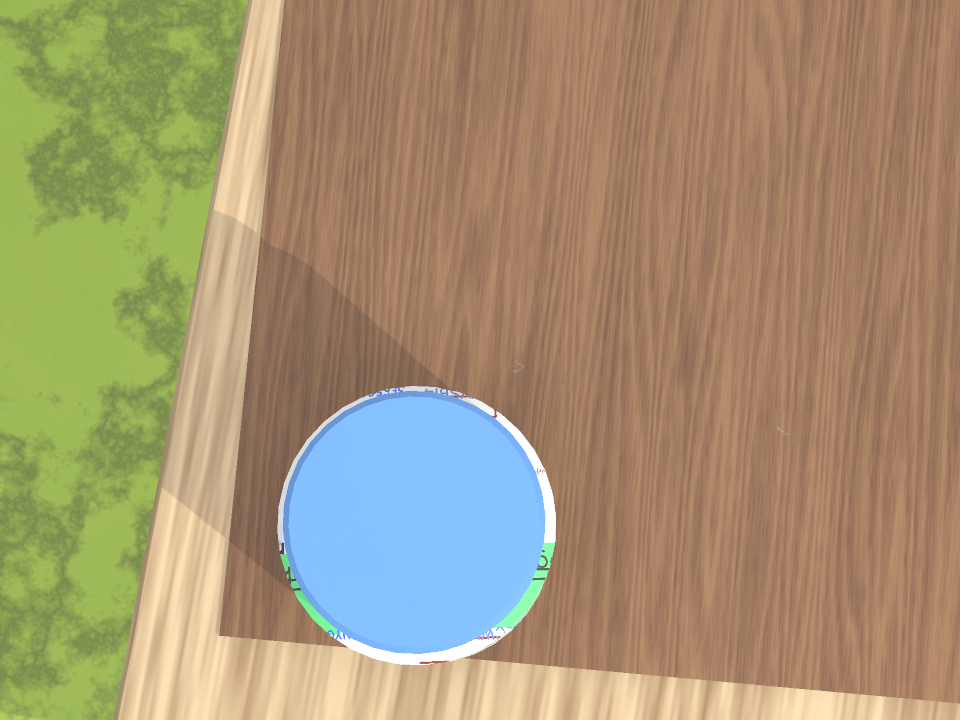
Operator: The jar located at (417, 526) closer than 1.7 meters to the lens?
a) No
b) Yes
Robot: b) Yes
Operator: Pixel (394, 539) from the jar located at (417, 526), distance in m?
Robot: 0.008 meters
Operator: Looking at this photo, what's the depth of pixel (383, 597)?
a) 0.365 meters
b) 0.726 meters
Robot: b) 0.726 meters
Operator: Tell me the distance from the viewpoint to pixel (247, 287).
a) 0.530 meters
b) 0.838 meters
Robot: b) 0.838 meters
